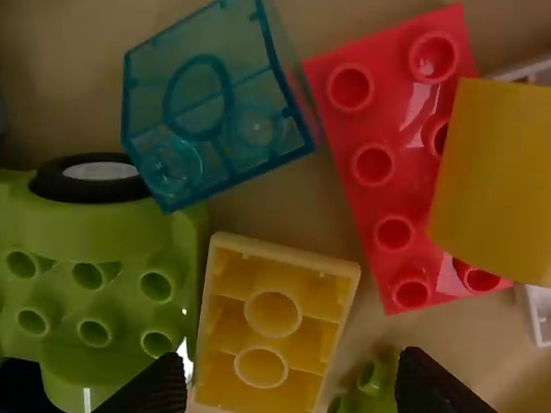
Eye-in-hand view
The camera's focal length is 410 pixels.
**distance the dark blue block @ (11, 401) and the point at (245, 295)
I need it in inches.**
2.6 inches.

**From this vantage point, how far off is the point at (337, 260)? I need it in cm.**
8.7 centimeters.

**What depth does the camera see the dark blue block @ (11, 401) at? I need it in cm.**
9.9 centimeters.

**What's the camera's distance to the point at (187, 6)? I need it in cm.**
9.2 centimeters.

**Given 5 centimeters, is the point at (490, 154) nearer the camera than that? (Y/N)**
N.

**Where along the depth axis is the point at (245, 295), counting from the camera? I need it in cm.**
8.9 centimeters.

